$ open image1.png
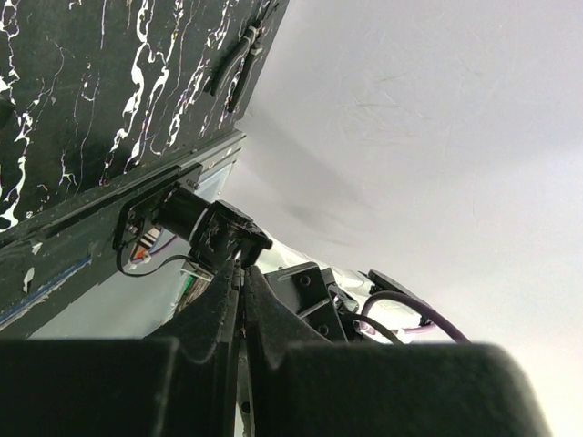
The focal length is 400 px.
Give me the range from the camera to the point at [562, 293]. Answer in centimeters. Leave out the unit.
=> 73.4
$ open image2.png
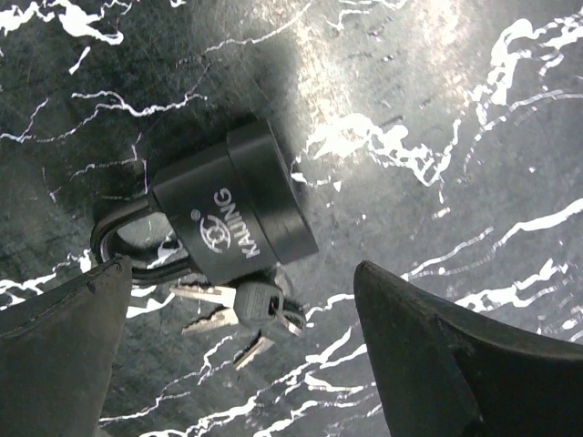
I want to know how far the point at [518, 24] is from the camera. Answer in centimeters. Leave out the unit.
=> 15.9
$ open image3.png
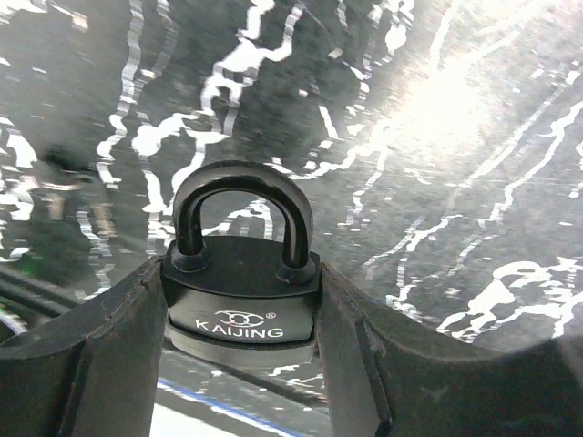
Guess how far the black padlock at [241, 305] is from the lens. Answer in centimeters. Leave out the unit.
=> 12.4
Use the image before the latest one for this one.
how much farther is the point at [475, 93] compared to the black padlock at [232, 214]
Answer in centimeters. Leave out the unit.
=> 2.7
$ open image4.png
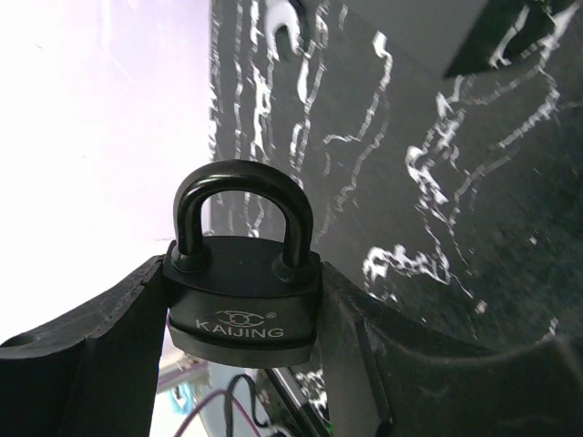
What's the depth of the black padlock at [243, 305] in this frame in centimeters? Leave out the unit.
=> 12.4
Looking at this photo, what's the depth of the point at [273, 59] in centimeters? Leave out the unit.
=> 28.4
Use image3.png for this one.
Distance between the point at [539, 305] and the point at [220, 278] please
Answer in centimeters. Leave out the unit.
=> 21.0
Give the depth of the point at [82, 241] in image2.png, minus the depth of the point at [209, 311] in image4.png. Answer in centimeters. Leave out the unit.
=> 3.6
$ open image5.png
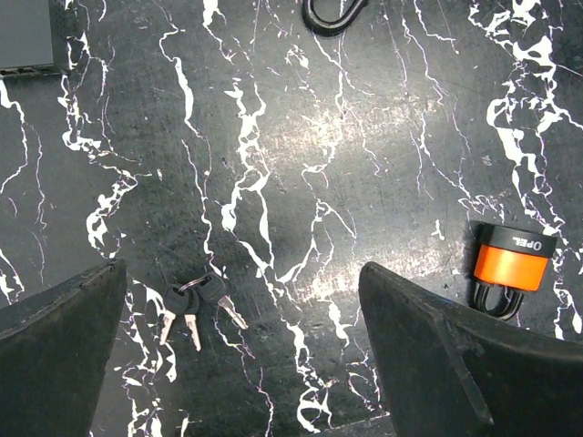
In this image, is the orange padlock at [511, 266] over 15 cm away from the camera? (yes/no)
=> Yes.
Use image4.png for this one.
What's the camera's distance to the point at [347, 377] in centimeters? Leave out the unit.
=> 9.8
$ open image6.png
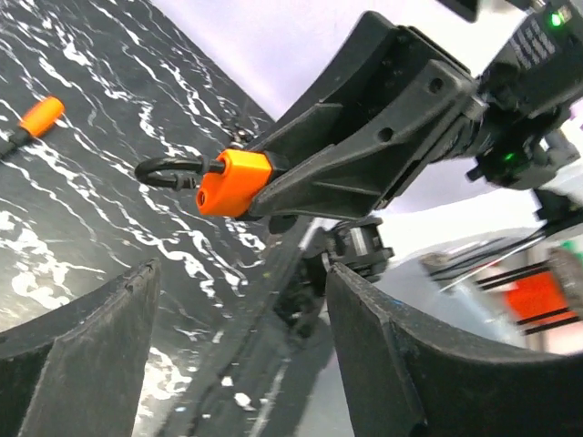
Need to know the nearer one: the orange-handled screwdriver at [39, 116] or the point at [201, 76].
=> orange-handled screwdriver at [39, 116]
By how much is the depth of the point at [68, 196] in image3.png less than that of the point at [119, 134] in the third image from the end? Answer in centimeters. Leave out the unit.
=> 17.5
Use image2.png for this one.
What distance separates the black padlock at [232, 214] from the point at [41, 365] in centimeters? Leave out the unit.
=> 7.9
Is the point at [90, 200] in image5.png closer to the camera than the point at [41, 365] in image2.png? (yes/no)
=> No.
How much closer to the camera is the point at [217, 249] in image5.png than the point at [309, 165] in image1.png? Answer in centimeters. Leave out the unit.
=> 45.0
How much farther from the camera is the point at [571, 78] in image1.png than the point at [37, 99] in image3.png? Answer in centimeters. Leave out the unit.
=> 41.4
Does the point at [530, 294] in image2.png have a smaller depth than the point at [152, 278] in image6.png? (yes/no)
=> No.
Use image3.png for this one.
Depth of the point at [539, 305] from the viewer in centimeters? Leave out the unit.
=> 24.7
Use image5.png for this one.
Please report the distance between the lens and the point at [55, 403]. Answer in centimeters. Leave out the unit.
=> 8.9
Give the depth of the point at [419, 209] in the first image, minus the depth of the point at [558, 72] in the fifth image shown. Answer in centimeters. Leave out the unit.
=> 42.3
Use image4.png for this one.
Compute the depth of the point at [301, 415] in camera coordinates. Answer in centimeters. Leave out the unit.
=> 41.8
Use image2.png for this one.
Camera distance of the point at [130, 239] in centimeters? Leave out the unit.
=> 16.8
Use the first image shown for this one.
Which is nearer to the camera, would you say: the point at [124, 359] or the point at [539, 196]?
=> point at [124, 359]
